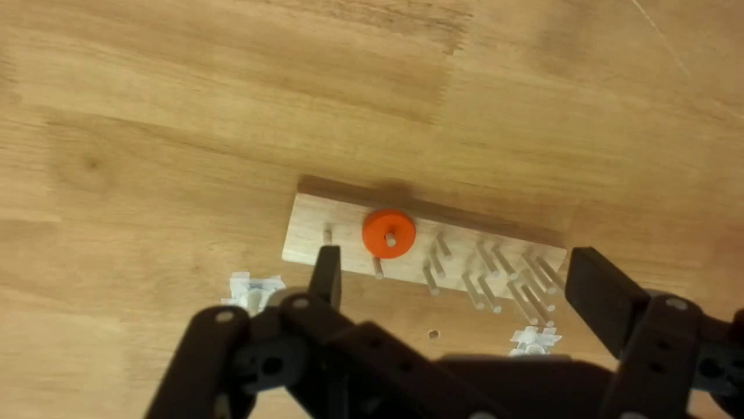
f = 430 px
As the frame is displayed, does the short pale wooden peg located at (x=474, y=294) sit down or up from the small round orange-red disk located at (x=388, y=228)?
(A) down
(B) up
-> (A) down
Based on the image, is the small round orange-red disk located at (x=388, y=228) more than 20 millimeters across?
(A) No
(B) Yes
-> (B) Yes
